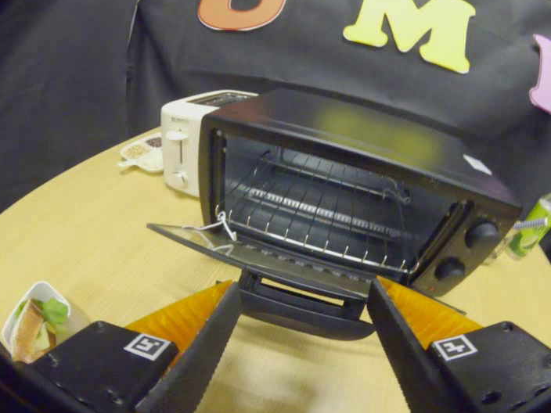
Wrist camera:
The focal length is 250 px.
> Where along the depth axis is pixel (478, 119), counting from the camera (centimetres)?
~48.2 cm
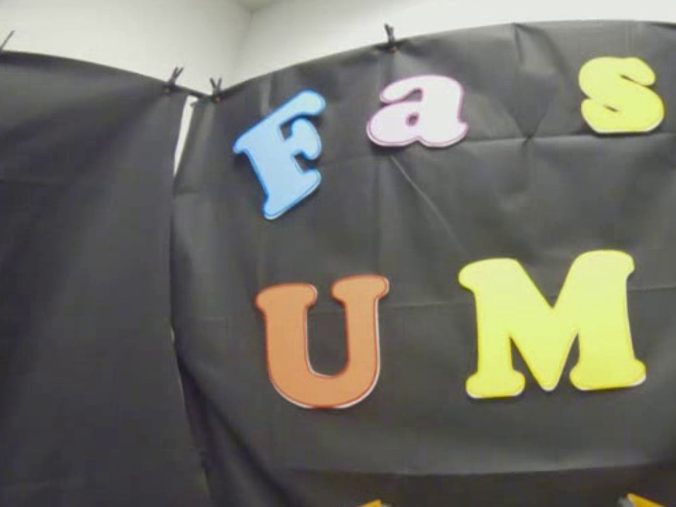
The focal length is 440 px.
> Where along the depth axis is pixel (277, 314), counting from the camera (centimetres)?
~99.5 cm
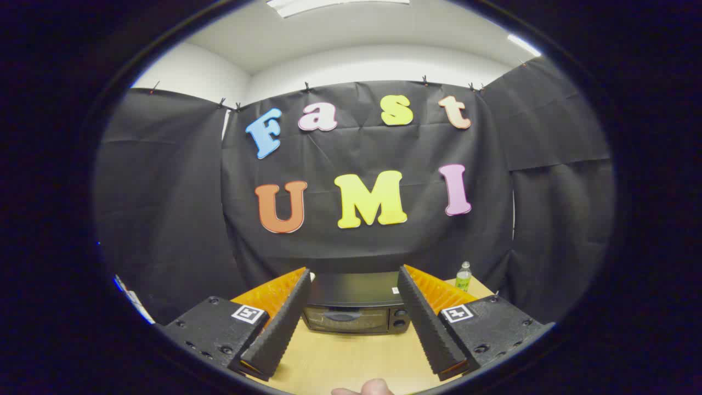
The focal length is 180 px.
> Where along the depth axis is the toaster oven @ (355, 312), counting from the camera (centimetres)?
~38.5 cm
